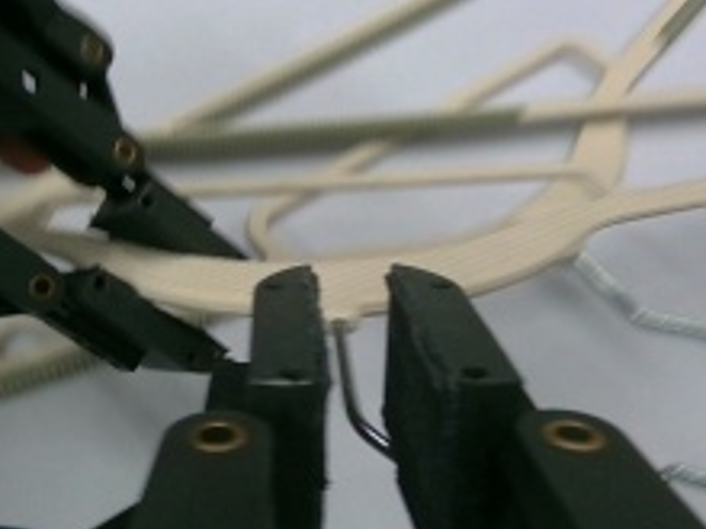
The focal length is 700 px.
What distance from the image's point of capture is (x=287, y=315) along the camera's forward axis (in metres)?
0.092

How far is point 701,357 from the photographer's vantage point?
0.204 metres

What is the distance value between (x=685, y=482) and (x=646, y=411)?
2.0 cm

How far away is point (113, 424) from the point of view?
18.6cm

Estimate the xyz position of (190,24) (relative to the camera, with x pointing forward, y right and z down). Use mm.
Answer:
(288, -68, -100)

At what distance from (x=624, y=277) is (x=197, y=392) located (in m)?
0.132

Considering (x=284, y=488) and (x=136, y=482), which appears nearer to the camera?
(x=284, y=488)

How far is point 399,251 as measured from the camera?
0.714 feet

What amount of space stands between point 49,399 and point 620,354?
162 millimetres

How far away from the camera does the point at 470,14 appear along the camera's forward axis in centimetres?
29.3

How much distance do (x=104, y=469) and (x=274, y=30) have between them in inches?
7.37

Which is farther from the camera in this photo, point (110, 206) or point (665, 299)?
point (665, 299)

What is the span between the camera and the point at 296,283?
10.8 centimetres

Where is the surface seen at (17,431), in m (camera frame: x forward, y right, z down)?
(0.184, -0.093, 0.046)

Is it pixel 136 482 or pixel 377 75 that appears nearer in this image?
pixel 136 482

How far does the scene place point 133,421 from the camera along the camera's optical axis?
0.187m

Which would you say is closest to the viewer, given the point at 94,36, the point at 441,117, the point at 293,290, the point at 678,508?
the point at 678,508

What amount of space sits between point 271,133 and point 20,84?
0.413 feet

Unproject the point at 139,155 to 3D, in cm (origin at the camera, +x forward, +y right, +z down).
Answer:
(15.1, -4.7, -2.4)

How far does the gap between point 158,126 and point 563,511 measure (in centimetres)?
22.3

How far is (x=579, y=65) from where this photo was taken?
10.81 inches

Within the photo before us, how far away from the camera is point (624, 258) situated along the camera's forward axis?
0.223m

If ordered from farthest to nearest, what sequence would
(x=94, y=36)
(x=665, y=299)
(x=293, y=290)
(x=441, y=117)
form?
(x=441, y=117)
(x=665, y=299)
(x=94, y=36)
(x=293, y=290)
